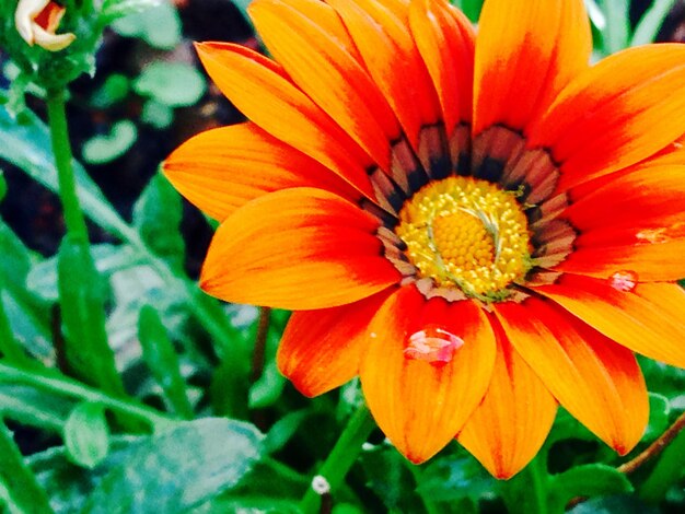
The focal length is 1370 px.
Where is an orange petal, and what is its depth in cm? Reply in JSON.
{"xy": [243, 168], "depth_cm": 19.1}
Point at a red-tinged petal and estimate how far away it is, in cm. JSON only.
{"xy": [297, 253], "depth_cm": 18.7}
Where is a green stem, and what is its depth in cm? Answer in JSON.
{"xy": [65, 164], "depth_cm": 21.4}
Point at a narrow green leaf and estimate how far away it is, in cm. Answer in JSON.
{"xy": [85, 317], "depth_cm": 24.0}
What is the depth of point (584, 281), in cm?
20.0
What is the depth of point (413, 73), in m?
0.207
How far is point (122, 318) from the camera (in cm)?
28.8
